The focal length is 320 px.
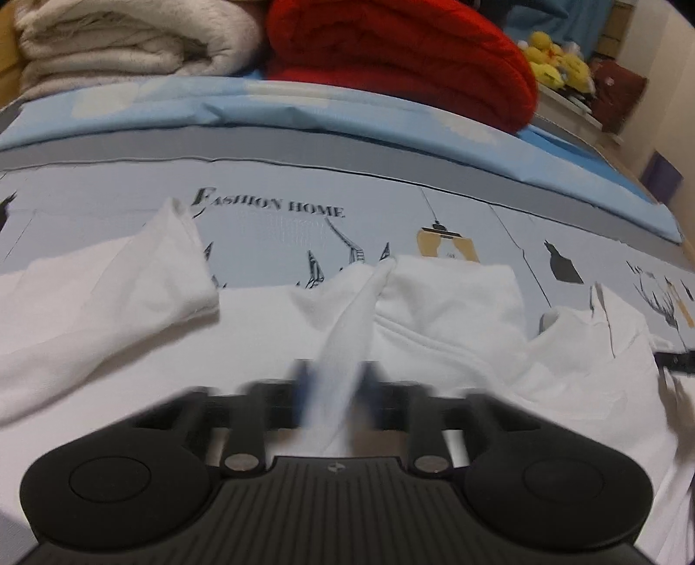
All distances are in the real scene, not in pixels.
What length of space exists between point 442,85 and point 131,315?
0.61 metres

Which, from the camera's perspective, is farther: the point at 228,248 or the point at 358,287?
the point at 228,248

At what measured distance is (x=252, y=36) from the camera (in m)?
0.38

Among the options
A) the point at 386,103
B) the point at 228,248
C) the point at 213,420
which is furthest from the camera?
the point at 386,103

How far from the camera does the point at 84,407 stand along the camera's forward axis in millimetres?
117

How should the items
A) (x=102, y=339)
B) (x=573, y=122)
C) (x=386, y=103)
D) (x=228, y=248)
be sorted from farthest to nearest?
(x=573, y=122), (x=386, y=103), (x=228, y=248), (x=102, y=339)

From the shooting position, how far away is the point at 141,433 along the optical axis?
0.205ft

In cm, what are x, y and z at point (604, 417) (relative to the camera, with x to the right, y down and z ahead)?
(19.1, 9.1, 16.2)

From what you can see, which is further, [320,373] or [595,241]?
[595,241]

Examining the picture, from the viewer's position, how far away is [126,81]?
1.211ft

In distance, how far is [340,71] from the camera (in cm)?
46.7

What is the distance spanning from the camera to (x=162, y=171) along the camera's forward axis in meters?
0.25

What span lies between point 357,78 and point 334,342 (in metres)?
0.51

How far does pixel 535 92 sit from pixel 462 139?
30.1 centimetres

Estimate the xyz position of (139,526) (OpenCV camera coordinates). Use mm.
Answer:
(-35, 40, 36)

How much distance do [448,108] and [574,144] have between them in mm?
611

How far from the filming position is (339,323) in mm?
160

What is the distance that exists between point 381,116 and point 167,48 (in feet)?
1.23

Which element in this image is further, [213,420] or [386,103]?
[386,103]

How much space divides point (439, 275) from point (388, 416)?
0.11 meters

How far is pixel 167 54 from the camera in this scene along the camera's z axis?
0.37 meters

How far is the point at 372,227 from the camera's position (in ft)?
0.83

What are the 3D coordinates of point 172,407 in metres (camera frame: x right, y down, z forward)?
(-0.048, 0.034, 0.080)
